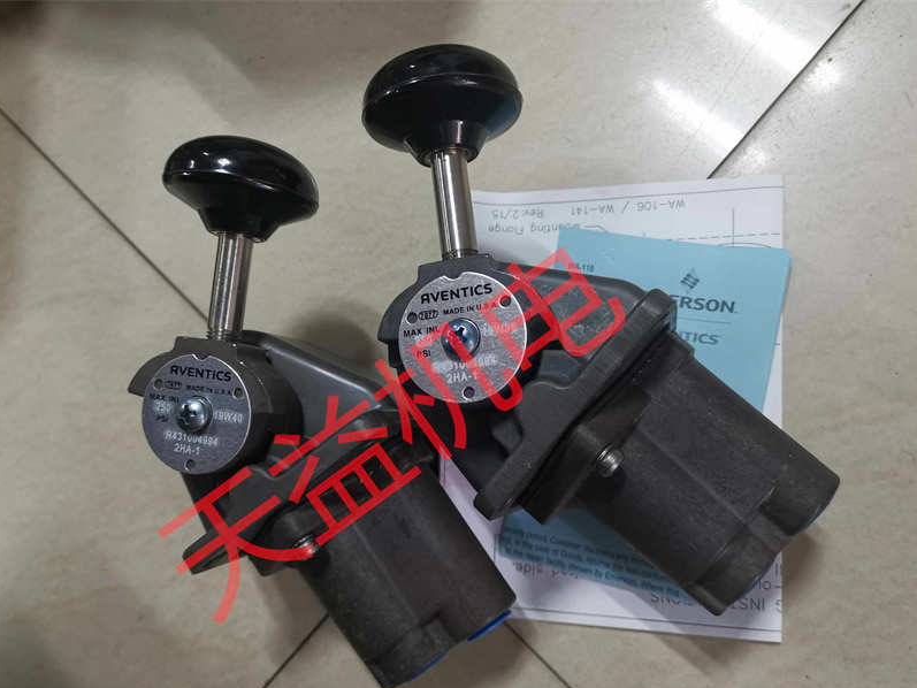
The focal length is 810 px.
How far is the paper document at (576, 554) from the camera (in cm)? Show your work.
Opposite edges: (614, 185), (611, 628)
Real span ≈ 21.3 cm
Apparent span = √((614 − 611)² + (628 − 185)²) = 443 px
Depth = focal length × real span ÷ apparent span = 810 × 21.3 ÷ 443 = 38.9 cm
